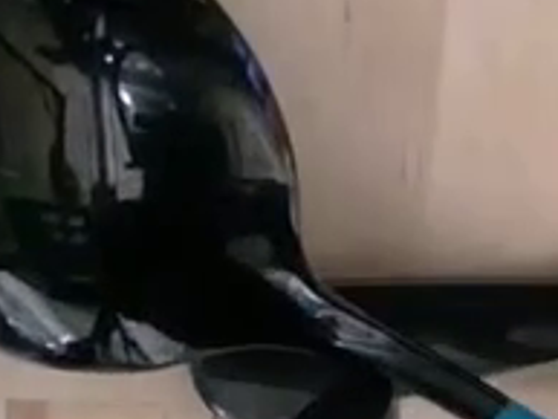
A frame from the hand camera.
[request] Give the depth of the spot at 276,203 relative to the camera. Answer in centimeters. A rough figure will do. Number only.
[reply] 9
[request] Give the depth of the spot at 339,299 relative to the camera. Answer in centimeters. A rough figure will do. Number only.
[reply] 10
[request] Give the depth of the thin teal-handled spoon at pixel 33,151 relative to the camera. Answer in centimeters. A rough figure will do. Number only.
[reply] 8
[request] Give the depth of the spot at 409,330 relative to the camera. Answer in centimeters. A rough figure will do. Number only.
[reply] 11
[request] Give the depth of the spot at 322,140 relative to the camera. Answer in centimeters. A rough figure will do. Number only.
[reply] 10
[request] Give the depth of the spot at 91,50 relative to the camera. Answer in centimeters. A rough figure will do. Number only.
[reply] 8
